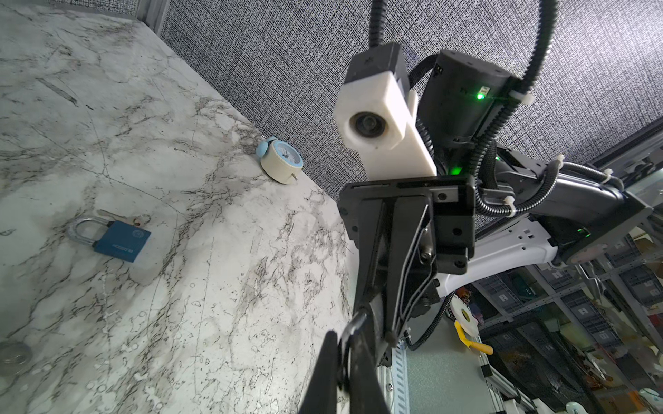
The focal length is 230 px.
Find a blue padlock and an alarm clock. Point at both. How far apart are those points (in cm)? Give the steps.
Blue padlock: at (121, 243), depth ≈ 24.8 cm
Alarm clock: at (281, 161), depth ≈ 48.7 cm
Difference in the image plane ≈ 17.2 cm
Depth difference = 48.7 - 24.8 = 23.9 cm
Distance = sqrt(difference in the image plane^2 + depth difference^2) = sqrt(17.2^2 + 23.9^2) = 29.4 cm
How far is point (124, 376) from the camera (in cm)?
20.6
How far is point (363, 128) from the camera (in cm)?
12.7
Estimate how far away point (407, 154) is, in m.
0.152
